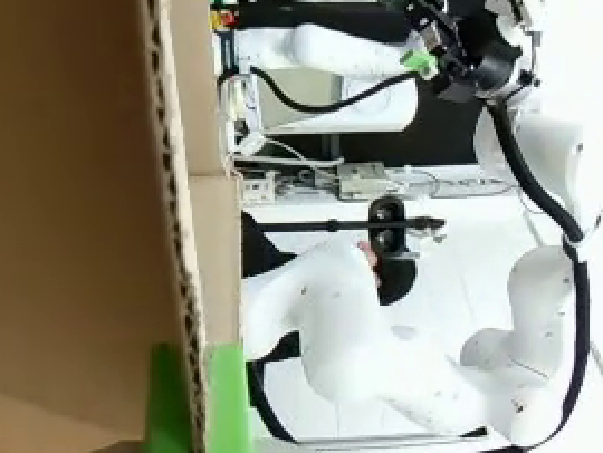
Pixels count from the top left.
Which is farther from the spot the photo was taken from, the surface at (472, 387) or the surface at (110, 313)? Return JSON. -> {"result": "surface at (472, 387)"}
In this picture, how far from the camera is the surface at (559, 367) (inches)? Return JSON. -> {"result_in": 44.5}
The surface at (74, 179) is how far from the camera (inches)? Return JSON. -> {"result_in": 7.7}
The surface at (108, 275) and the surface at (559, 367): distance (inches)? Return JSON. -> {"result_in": 40.7}
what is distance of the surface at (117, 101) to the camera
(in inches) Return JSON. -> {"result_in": 7.2}
